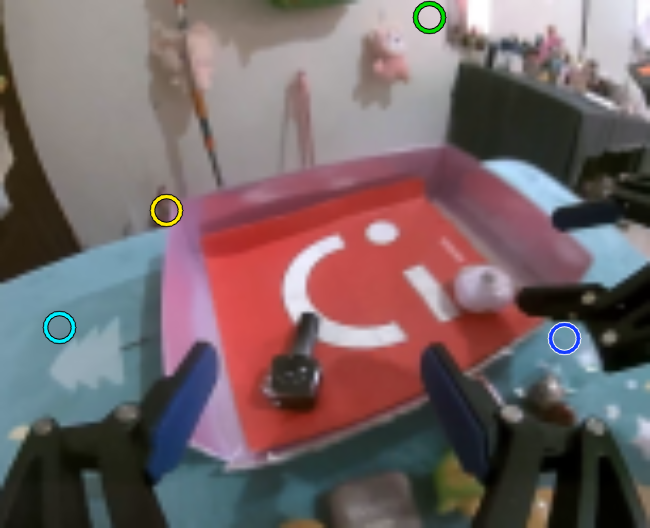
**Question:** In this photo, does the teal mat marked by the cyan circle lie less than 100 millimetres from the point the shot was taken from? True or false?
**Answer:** false

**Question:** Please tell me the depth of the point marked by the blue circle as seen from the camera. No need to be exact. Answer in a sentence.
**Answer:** The z-distance from the camera to the point marked by the blue circle is 221 millimetres.

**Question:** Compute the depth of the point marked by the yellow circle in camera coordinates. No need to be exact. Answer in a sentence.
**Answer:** From the look of it, the point marked by the yellow circle is 1133 millimetres from the camera.

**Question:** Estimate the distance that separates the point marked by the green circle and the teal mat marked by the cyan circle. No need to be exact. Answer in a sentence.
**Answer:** The straight-line distance between the point marked by the green circle and the teal mat marked by the cyan circle is 1539 millimetres.

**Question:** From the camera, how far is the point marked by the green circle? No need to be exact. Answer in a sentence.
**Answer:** Looking through the camera, the point marked by the green circle is about 1016 millimetres away.

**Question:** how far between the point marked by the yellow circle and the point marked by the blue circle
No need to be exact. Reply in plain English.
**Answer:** Straight-line distance, the point marked by the yellow circle to the point marked by the blue circle: 1264 millimetres.

